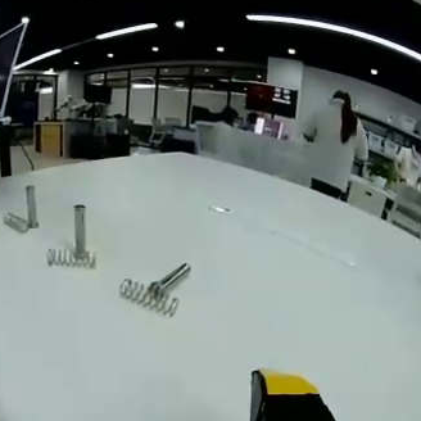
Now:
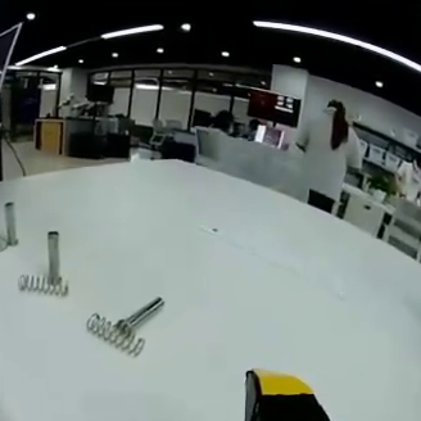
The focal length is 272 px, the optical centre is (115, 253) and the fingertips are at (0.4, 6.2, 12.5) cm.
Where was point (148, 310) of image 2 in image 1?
[177, 273]
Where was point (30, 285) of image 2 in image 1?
[57, 259]
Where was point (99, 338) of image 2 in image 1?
[132, 302]
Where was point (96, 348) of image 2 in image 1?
[128, 313]
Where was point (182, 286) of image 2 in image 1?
[202, 259]
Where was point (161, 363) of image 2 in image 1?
[189, 332]
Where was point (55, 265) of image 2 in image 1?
[82, 239]
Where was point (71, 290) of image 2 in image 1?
[98, 262]
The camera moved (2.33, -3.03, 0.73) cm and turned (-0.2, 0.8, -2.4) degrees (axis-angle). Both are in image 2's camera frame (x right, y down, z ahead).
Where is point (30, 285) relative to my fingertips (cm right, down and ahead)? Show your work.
Match in image 1: (57, 259)
Lens distortion: too large to triangulate
Depth by eye: about 28.1 cm
Right of the camera: about -9.1 cm
Down from the camera: about 3.4 cm
Offset = (right, down, depth) - fingertips = (-9.1, 3.4, 28.1) - (0.4, 6.2, 12.5) = (-9.5, -2.8, 15.6) cm
Would the fingertips close on that exact spot? no
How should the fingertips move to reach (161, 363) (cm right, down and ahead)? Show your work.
Match in image 1: (189, 332)
Lens distortion: too large to triangulate
Depth by eye: about 20.8 cm
Right of the camera: about 3.8 cm
Down from the camera: about 9.0 cm
Offset = (right, down, depth) - fingertips = (3.8, 9.0, 20.8) - (0.4, 6.2, 12.5) = (3.4, 2.8, 8.3) cm
Would the fingertips close on that exact spot? no
